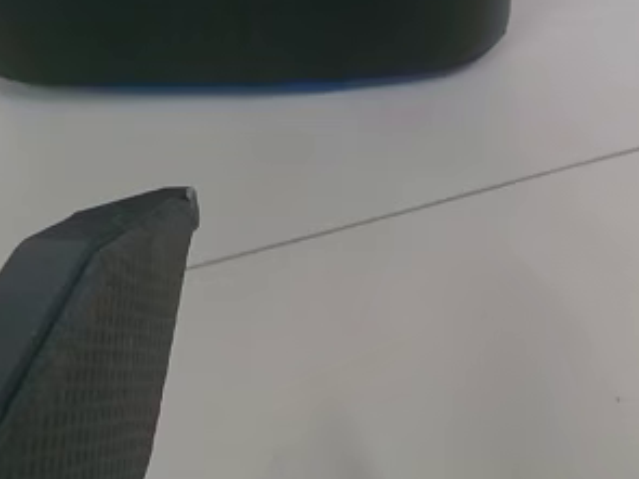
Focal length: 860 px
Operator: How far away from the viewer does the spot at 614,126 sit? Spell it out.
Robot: Eleven inches
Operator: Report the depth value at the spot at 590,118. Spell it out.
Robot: Eleven inches
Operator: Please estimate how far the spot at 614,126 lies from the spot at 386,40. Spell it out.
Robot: Three inches
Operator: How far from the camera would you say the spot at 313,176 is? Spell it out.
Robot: Eleven inches
